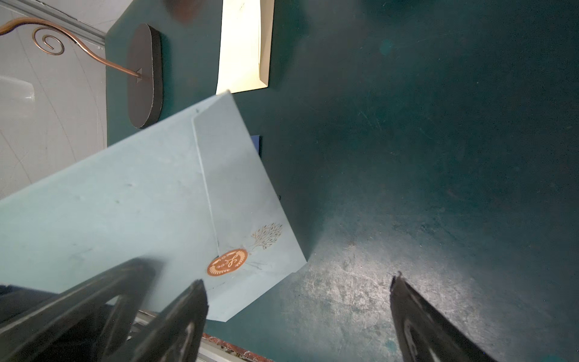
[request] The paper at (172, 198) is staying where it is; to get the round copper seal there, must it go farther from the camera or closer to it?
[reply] Closer.
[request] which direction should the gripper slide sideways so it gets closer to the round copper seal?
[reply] Left.
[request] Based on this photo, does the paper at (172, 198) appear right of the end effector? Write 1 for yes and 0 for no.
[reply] 0
